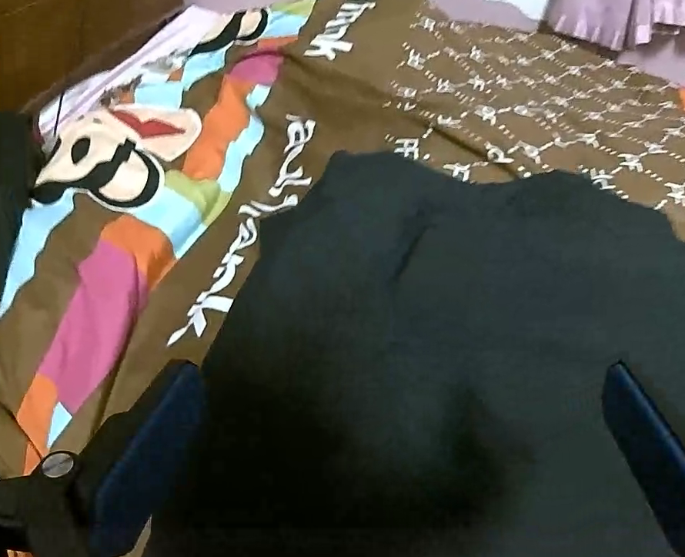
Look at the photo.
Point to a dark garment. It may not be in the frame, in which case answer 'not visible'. (474,364)
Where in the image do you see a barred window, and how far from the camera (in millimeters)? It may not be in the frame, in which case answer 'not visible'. not visible
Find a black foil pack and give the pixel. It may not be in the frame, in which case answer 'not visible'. not visible
